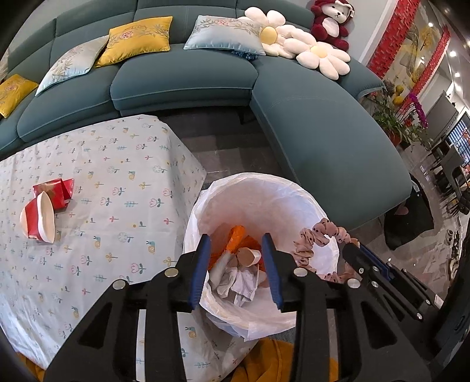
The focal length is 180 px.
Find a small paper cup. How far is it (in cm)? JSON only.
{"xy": [249, 255], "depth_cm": 37.9}
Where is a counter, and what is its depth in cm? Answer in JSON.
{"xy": [117, 164], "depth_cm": 29.5}
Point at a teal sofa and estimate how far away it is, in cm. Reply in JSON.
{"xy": [322, 140], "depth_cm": 53.3}
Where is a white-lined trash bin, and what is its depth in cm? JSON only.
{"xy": [255, 191], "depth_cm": 33.1}
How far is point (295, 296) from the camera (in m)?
0.070
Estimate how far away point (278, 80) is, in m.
0.707
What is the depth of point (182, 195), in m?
0.368
